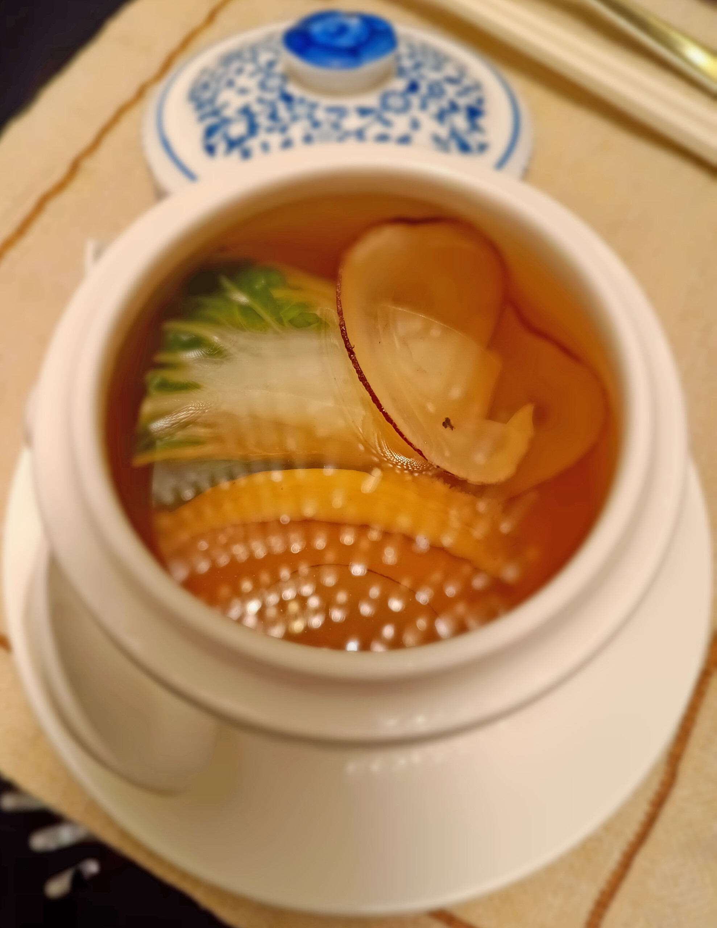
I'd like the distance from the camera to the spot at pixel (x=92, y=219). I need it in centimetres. 24.2 cm
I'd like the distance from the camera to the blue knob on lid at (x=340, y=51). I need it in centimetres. 22.3 cm
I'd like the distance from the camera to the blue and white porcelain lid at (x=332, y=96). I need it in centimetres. 22.7 cm
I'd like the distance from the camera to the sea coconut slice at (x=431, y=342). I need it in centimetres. 18.5 cm
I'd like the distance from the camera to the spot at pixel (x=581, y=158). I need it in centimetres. 25.5 cm
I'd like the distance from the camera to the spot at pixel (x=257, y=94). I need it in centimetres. 22.7 cm
